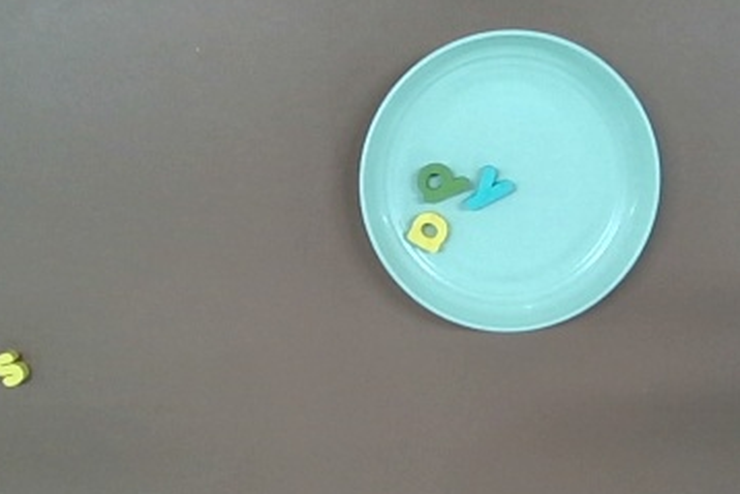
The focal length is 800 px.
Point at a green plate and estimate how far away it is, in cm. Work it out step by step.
Pixel: (571, 203)
Edge pixels: (358, 180), (660, 180)
Apparent size = 660 − 358 = 302 px
True size ≈ 20.0 cm
Depth = focal length × true size / apparent size = 800 × 20.0 / 302 = 53.0 cm
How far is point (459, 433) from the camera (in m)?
0.603
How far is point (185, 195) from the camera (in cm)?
55.7
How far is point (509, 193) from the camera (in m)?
0.550
